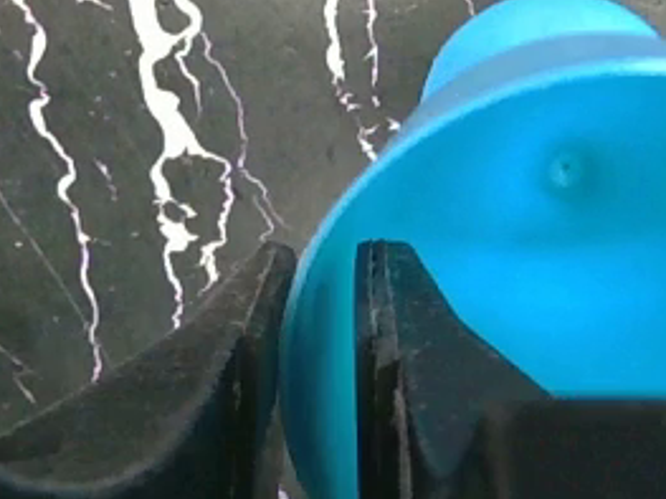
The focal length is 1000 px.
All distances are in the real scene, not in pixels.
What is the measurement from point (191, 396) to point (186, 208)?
213mm

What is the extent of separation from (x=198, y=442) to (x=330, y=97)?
211 millimetres

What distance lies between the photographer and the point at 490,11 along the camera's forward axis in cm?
26.5

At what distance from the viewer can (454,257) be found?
0.596 ft

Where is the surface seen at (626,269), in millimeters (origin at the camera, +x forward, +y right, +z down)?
(180, 53, 4)

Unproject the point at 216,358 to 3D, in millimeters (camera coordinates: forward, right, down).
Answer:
(96, -11, 10)

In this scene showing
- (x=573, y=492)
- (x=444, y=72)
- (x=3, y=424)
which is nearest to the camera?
(x=573, y=492)

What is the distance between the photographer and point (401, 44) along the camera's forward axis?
27.2cm

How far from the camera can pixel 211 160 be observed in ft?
0.95

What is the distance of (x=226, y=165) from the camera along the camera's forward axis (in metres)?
0.29

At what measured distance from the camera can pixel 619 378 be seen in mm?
172

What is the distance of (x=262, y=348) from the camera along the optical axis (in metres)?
0.11

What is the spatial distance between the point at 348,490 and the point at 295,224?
161 mm

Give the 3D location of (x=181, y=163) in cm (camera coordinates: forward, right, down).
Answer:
(29.2, -4.4, -2.5)

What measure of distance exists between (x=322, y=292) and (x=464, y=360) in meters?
0.04

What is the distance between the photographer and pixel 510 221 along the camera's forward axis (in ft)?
0.60

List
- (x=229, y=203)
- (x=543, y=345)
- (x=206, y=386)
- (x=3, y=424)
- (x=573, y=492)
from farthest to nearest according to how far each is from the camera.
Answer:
(x=3, y=424) → (x=229, y=203) → (x=543, y=345) → (x=206, y=386) → (x=573, y=492)

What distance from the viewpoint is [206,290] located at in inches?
11.89

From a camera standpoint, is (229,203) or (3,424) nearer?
(229,203)

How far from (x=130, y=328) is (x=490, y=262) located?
0.511ft

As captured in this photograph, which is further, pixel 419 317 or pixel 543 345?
pixel 543 345

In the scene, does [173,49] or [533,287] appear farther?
[173,49]

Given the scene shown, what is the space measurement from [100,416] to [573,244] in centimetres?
12.2
